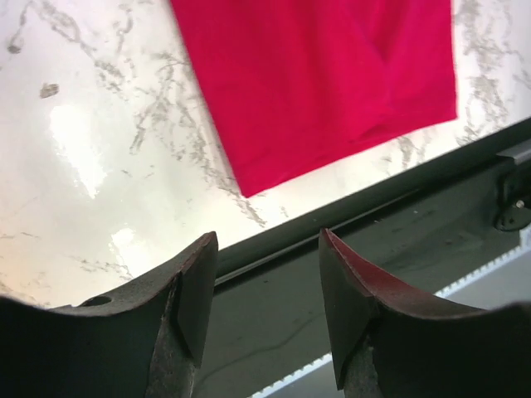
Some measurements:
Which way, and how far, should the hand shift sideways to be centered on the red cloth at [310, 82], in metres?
0.031 metres right
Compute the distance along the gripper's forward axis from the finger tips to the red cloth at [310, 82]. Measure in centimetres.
13.0 centimetres
